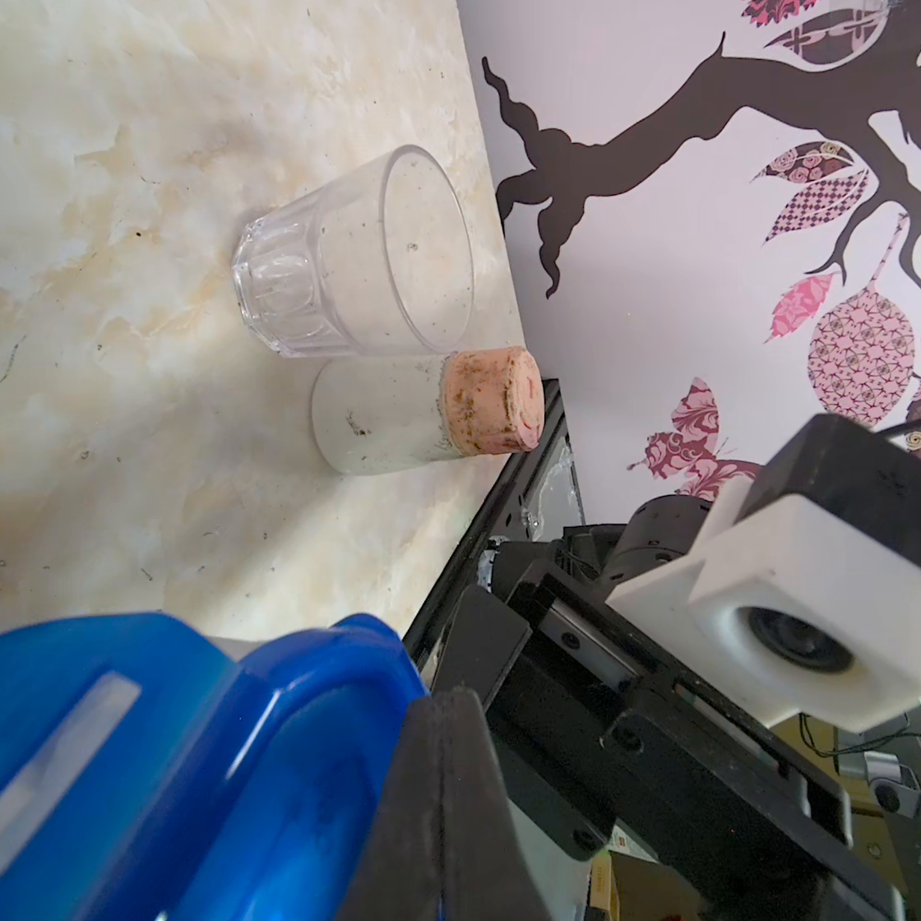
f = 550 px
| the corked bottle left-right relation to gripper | Left |
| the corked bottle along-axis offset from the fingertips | 7.1 inches |
